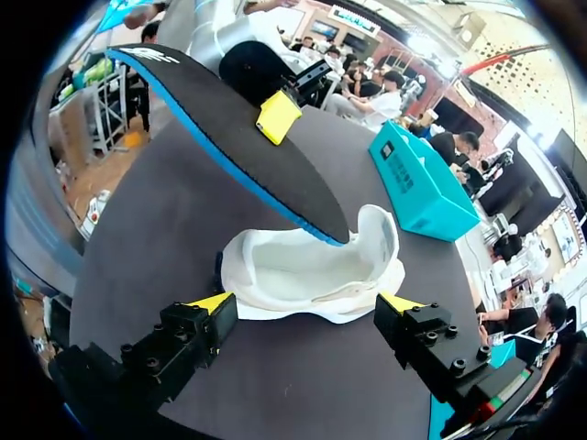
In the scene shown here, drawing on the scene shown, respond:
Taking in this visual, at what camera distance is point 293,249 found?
22.6 cm

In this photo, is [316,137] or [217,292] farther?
[316,137]

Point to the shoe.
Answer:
[312,276]

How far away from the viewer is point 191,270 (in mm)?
225

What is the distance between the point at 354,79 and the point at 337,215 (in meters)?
3.162

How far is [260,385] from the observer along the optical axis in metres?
0.175

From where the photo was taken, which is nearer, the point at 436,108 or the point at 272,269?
the point at 272,269

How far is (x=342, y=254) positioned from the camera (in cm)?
23.4

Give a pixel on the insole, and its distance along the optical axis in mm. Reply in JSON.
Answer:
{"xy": [239, 137], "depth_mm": 79}

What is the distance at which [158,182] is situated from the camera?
0.887ft

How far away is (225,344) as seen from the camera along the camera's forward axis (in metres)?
0.191

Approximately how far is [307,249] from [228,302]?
14.7cm

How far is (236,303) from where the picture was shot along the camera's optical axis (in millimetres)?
101

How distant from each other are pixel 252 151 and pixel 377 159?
0.599 meters

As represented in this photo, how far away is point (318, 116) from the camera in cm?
67.3

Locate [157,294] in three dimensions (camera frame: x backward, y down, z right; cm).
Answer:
(-18.5, 9.1, -19.7)

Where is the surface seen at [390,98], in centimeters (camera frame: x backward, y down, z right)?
(-170.1, -144.6, 94.8)

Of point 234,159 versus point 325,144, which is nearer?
point 234,159

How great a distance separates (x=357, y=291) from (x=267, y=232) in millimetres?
113
